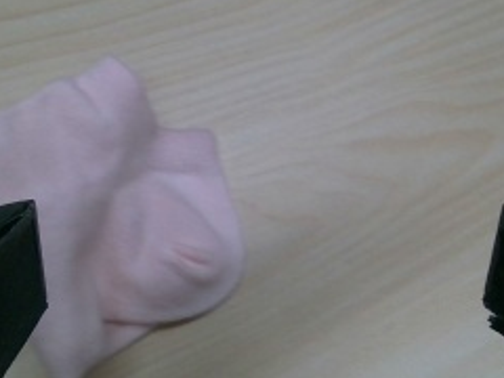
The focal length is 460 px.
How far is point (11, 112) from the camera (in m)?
0.135
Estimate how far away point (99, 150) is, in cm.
14.6
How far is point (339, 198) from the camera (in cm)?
18.6
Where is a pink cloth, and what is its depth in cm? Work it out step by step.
Location: (122, 177)
Edge pixels: (51, 84), (162, 322)
Size in pixels = sqrt((162 - 51)^2 + (322 - 84)^2) = 263 px
Actual size: about 8.7 cm
Distance from the camera = focal length * actual size / size in pixels = 460 * 8.7 / 263 = 15.2 cm
